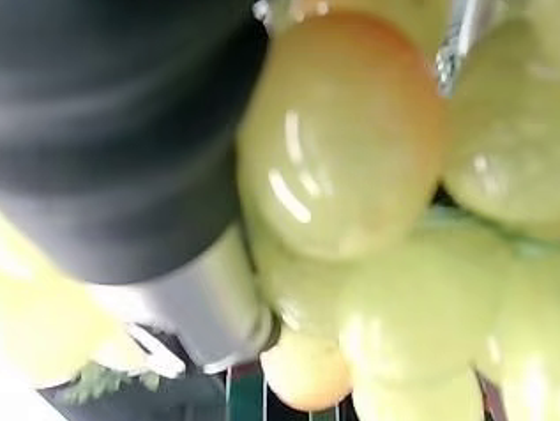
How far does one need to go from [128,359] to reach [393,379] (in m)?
0.06

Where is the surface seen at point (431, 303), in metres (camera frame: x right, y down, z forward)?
(0.021, 0.013, 0.077)

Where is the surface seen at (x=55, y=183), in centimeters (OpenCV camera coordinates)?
(-2.7, -0.3, 6.9)

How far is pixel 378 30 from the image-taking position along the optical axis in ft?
0.23

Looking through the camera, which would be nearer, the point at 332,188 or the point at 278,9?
the point at 332,188

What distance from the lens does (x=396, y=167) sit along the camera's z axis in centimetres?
6.6

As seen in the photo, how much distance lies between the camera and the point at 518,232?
7.6 centimetres

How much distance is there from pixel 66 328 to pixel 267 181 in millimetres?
59

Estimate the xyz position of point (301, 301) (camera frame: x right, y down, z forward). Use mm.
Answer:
(3, 14, 87)

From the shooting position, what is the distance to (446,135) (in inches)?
2.83

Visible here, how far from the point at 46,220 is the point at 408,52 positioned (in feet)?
0.17

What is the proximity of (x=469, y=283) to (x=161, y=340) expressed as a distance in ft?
0.17

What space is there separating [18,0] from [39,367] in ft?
0.25

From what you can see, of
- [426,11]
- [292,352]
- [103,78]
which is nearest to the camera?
[103,78]

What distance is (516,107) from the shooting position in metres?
0.07

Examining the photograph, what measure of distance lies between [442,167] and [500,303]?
0.070 feet

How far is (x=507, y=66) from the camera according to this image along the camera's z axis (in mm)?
72

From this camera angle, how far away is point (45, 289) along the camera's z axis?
0.11 meters

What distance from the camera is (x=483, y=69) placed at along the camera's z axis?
0.07 meters

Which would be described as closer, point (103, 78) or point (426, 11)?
point (103, 78)

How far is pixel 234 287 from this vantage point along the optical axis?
8.8 cm

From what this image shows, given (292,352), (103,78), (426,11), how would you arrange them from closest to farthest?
(103,78)
(426,11)
(292,352)

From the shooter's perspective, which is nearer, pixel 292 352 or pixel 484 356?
pixel 484 356
